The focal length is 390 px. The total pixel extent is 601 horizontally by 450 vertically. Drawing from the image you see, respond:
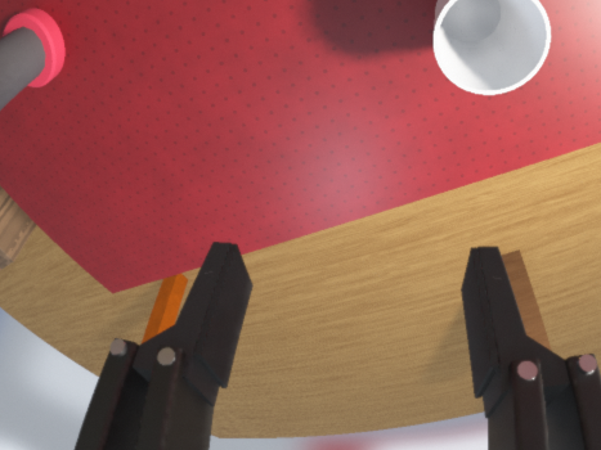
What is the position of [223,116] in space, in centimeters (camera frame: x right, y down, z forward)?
(-8.4, -11.2, 40.0)

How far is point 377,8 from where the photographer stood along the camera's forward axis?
0.299 m

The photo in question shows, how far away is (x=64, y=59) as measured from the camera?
0.367 m

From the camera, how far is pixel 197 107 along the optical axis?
395 millimetres

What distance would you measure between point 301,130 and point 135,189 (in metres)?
0.245

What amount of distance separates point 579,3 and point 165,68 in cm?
40.8

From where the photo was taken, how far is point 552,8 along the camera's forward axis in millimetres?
262

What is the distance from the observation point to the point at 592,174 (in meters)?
1.423

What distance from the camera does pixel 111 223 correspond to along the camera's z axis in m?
0.549

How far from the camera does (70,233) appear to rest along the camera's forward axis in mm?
584

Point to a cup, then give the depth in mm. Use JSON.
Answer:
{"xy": [489, 35], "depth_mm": 292}

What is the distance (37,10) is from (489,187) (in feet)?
5.489

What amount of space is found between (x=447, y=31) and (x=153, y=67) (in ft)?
0.947

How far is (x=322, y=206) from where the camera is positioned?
0.474 m

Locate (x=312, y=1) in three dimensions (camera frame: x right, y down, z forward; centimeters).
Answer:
(0.3, -19.1, 30.3)
